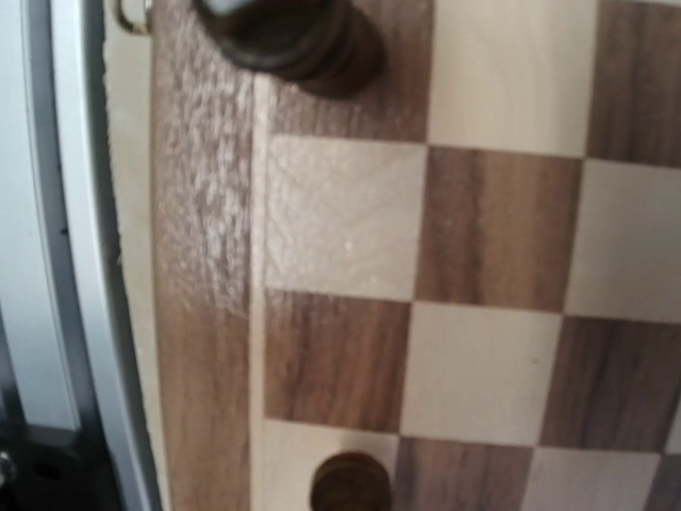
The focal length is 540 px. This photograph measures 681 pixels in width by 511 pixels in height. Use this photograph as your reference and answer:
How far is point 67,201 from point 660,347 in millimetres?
148

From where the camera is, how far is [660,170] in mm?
92

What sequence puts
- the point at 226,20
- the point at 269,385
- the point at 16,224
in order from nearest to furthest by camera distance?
the point at 226,20
the point at 269,385
the point at 16,224

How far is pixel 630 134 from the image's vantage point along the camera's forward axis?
0.09m

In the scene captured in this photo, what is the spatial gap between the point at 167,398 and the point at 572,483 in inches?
3.75

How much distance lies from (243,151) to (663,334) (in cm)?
9.2

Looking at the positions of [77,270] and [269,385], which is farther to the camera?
[77,270]

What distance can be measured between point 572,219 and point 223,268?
6.9 cm

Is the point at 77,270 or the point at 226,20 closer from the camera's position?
the point at 226,20

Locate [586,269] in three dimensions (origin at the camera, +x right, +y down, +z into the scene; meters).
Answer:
(0.048, 0.003, 0.099)

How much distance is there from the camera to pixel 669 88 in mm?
88

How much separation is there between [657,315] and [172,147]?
0.10 m

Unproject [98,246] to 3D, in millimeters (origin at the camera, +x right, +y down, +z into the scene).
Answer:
(-64, -3, 140)

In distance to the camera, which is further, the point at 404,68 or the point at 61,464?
the point at 61,464

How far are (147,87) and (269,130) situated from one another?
0.145 feet

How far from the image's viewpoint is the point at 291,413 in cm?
11.7

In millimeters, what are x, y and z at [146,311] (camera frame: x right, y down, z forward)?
(-51, 15, 142)

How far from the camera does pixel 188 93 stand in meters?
0.10

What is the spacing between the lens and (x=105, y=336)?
147 millimetres

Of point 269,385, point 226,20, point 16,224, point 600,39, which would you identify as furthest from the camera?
point 16,224

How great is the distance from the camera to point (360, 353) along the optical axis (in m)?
0.11

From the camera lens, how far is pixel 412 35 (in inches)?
3.66

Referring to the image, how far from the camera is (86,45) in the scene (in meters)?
0.13
